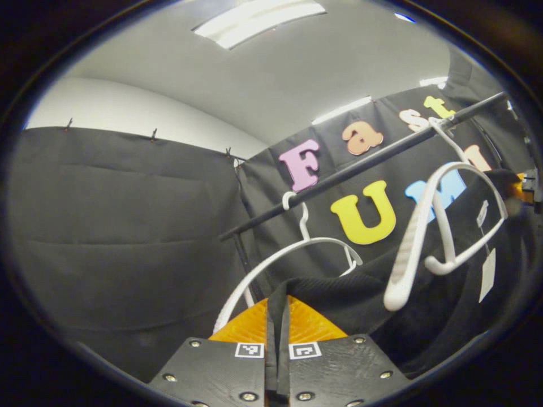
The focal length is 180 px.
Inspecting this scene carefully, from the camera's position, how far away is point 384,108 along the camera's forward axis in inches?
33.29

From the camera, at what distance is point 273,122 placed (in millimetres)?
2187

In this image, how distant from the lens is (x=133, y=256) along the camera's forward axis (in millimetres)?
497

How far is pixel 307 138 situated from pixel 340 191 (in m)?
0.44

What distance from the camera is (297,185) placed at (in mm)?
1039

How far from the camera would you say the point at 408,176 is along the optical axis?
0.76 m

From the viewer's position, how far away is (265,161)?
1.17 meters

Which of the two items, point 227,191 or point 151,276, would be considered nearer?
point 151,276

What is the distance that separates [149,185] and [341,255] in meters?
1.01

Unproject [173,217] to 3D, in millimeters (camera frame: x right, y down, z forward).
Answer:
(-445, 69, 733)

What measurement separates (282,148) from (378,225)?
77.8 centimetres

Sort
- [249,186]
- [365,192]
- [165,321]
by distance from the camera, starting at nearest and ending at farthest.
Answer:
[165,321], [365,192], [249,186]

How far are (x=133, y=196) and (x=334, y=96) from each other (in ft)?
8.09

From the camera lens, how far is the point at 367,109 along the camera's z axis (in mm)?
900

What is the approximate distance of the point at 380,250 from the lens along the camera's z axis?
0.76m

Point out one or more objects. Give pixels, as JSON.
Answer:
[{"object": "black knit garment", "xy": [366, 305]}]

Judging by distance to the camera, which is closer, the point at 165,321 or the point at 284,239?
the point at 165,321

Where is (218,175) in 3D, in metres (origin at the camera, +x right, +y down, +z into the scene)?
(-0.343, -0.205, 1.115)
